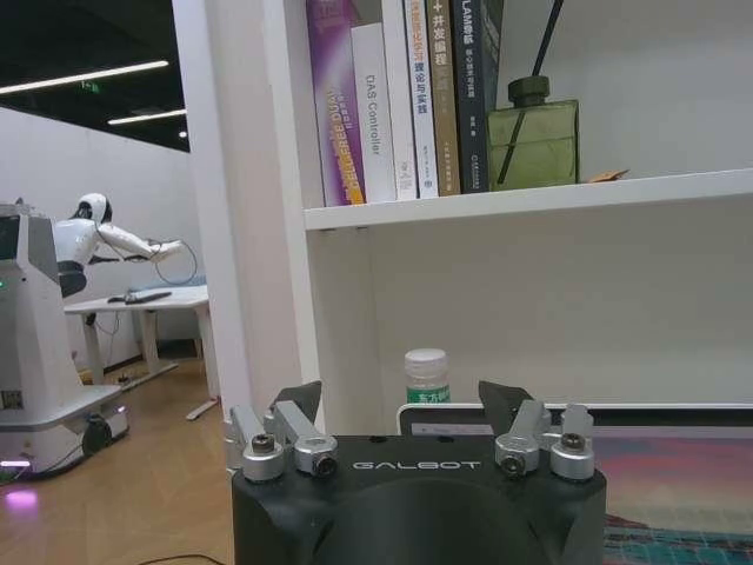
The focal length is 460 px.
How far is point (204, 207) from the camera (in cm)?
69.0
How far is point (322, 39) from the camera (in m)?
0.446
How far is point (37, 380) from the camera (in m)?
2.223
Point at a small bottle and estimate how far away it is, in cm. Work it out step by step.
Location: (425, 364)
Edge pixels: (408, 377), (446, 374)
Size in the image = √((446 − 408)² + (377 − 374)²) = 38 px
Actual size ≈ 3.7 cm
Depth = focal length × actual size / size in the image = 460 × 3.7 / 38 = 44.8 cm
